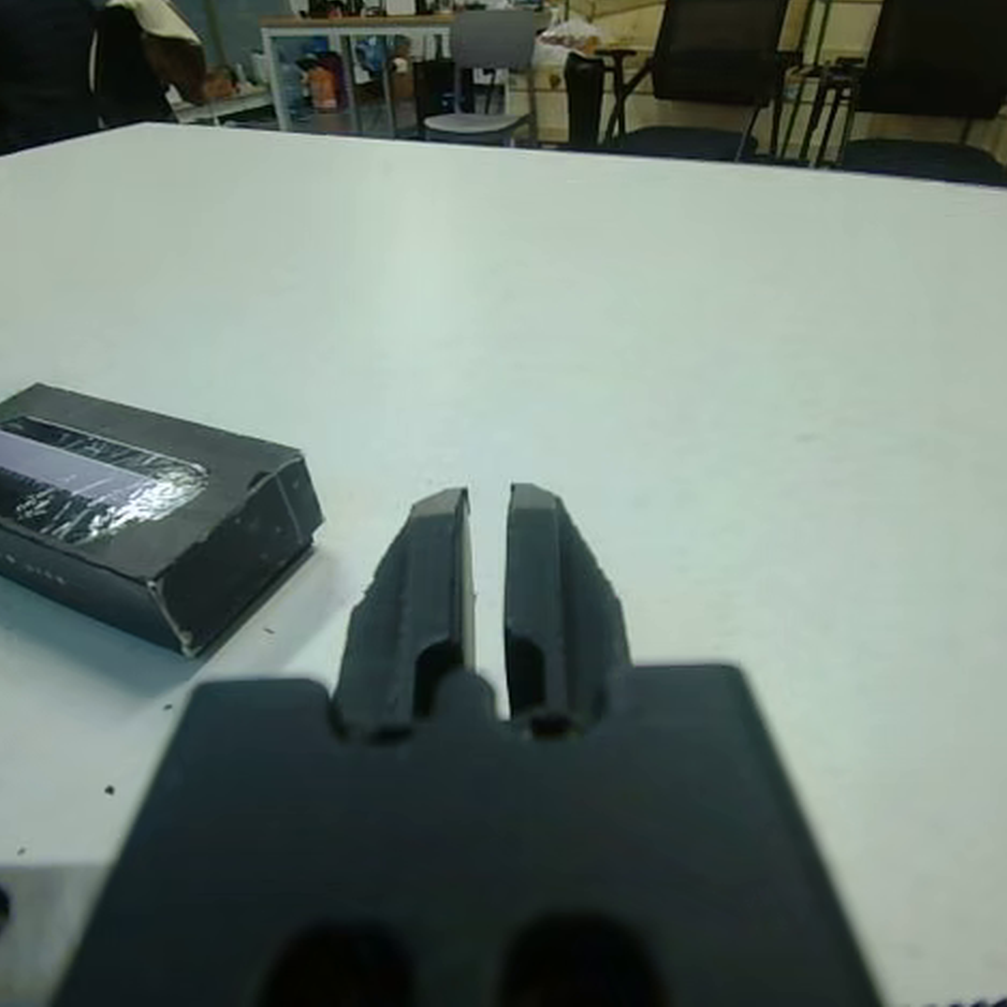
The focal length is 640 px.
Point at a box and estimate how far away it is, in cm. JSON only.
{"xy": [99, 540], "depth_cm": 15.5}
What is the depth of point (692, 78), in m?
2.191
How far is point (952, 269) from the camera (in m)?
0.341
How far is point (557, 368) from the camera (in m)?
0.274
